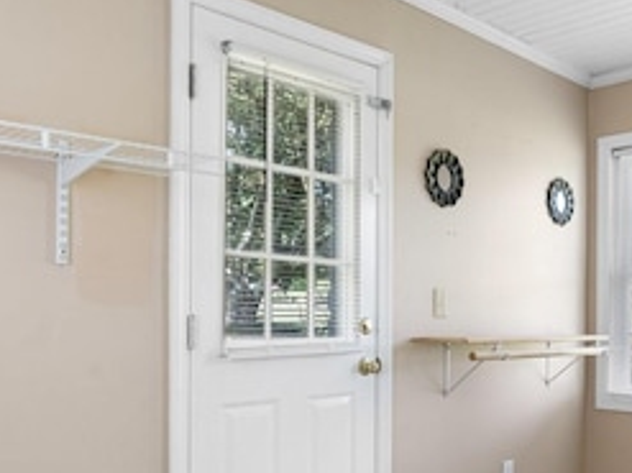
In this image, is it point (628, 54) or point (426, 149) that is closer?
point (426, 149)

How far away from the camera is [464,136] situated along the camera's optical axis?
351cm

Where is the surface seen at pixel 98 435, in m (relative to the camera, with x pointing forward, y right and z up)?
(2.23, -0.61, -0.58)

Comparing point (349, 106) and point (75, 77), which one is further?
point (349, 106)

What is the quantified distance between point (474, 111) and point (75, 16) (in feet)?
6.13

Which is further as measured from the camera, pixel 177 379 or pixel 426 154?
pixel 426 154

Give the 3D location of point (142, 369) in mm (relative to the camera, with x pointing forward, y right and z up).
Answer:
(2334, -510, -405)

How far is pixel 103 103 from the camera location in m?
2.35

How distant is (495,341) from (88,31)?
1951 millimetres

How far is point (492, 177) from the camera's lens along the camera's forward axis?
3.62 m

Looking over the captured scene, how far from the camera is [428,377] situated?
3.22 meters

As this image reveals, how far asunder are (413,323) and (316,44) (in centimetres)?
115

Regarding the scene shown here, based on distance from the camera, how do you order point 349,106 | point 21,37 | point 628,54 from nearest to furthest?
point 21,37 → point 349,106 → point 628,54

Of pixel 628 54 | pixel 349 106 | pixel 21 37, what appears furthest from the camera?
pixel 628 54

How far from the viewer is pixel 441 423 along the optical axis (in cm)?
324

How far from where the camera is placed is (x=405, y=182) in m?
3.22

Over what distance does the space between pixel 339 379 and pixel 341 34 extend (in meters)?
1.29

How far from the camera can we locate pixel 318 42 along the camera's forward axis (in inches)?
115

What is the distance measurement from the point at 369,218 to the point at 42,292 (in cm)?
131

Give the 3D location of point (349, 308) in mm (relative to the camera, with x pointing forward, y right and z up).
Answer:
(2948, 135, -282)

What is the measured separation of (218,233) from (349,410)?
866 mm

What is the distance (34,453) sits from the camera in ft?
6.90

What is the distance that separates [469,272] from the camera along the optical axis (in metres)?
3.46
